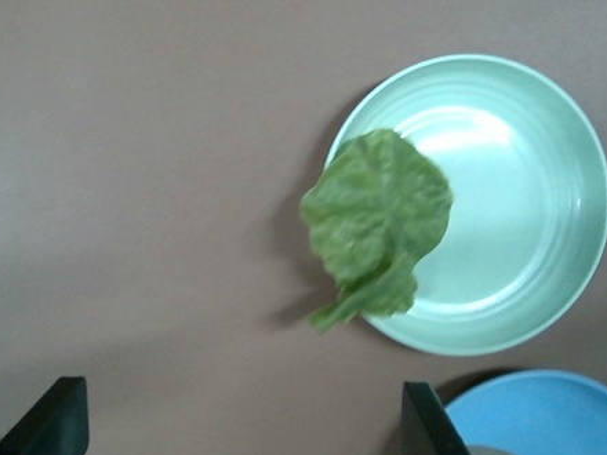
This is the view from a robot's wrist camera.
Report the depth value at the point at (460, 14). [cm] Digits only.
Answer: 36.7
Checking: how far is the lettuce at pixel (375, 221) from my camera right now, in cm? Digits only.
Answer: 34.0
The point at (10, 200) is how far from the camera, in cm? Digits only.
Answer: 34.5
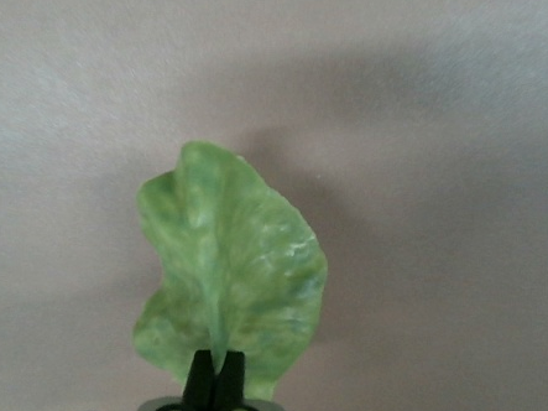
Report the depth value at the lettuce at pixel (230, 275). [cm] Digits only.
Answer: 15.8
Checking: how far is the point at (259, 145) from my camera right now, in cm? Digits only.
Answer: 22.8
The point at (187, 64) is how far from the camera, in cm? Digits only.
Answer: 21.8
